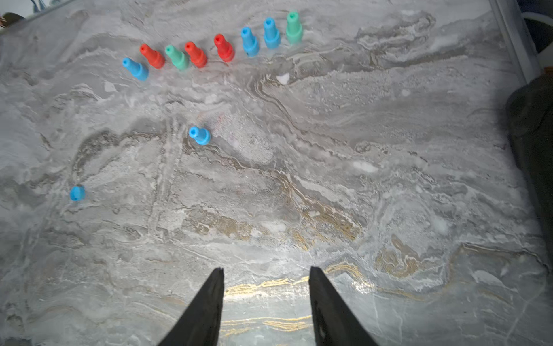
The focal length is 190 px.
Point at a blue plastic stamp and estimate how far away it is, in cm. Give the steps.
Location: (200, 135)
Opposite edges: (192, 127), (208, 142)
Span in the image = √((208 - 192)² + (142 - 127)²) = 22 px
True span ≈ 3.3 cm
Depth = focal length × true span / span in the image = 190 × 3.3 / 22 = 28.5 cm
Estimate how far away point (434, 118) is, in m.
0.264
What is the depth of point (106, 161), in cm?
37.5
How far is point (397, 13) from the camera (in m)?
0.290
